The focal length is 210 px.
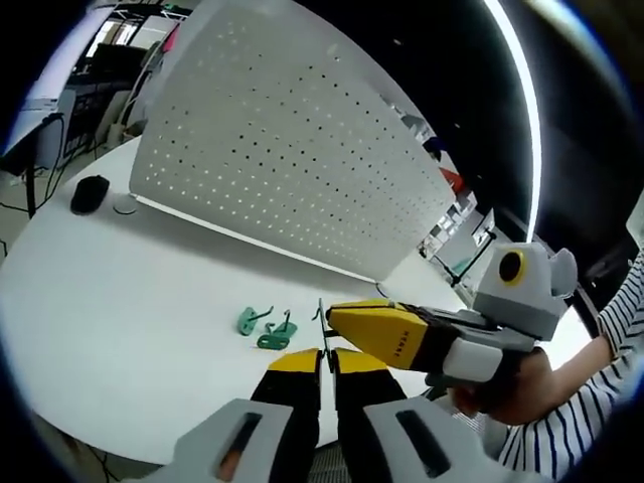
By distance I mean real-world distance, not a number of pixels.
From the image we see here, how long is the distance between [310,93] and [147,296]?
0.368m

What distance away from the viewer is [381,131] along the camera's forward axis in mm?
349

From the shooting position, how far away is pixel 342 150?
0.354m

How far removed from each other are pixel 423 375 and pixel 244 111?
0.634m

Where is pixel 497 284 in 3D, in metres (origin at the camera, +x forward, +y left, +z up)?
(0.121, -0.133, -0.027)

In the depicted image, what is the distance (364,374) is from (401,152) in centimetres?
42.9

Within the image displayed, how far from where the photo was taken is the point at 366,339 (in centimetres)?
9.5

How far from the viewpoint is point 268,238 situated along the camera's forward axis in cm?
42.6

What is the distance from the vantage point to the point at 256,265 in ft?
1.230

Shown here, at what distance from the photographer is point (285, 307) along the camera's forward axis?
0.338 m

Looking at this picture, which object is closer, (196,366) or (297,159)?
(196,366)

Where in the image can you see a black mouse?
[91,191]

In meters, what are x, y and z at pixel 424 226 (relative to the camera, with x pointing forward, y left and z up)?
(0.565, -0.288, 0.062)

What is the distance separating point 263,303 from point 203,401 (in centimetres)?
18.4

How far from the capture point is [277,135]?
0.995ft

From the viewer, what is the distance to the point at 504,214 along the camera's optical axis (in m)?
3.326

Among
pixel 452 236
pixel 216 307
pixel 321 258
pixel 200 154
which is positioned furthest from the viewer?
pixel 452 236

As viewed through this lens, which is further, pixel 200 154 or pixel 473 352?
pixel 200 154

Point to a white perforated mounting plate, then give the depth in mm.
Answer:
(293, 152), 331 mm
